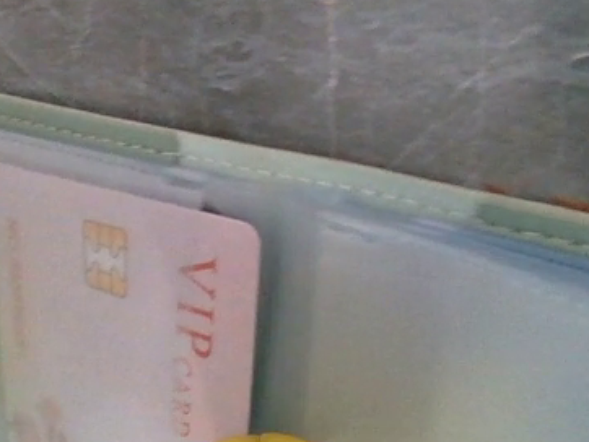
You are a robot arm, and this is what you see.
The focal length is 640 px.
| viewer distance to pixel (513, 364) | 84 mm. |
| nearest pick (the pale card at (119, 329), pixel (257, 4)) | Pixel (257, 4). |
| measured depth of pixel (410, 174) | 84 mm. |
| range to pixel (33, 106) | 111 mm. |
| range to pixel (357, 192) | 88 mm. |
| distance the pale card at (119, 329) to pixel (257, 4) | 58 mm. |
